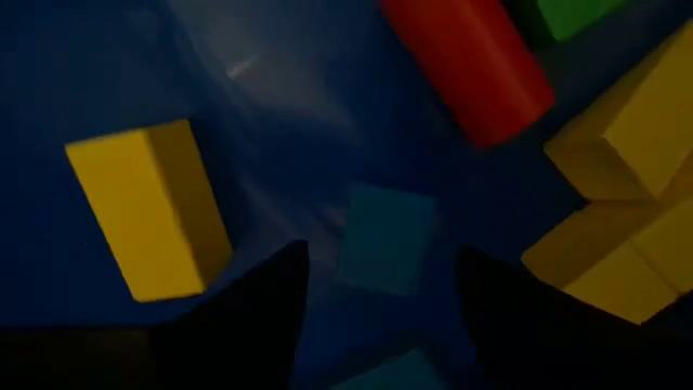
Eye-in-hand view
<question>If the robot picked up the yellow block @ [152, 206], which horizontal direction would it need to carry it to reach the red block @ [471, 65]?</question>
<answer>right</answer>
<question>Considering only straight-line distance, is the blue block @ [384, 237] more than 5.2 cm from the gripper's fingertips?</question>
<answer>no</answer>
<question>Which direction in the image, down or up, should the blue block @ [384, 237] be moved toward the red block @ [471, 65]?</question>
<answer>up</answer>
